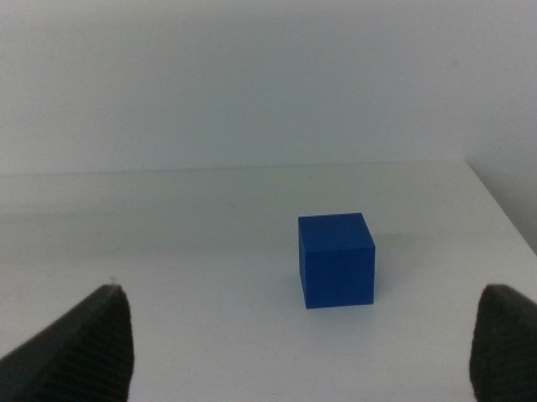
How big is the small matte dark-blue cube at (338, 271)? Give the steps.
Physical span: about 6.8 cm
Edges: (334, 214), (341, 306)
Span in the image = sqrt((341 - 334)^2 + (306 - 214)^2) = 92 px
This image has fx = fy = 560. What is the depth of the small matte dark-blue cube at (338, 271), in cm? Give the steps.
Distance = focal length * physical span / span in the image = 560 * 6.8 / 92 = 41.4 cm
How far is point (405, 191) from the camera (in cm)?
59.5
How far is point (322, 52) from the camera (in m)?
0.612
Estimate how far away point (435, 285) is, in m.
0.446
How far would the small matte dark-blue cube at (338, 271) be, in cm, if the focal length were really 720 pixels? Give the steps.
Distance = focal length * physical span / span in the image = 720 * 6.8 / 92 = 53.2 cm
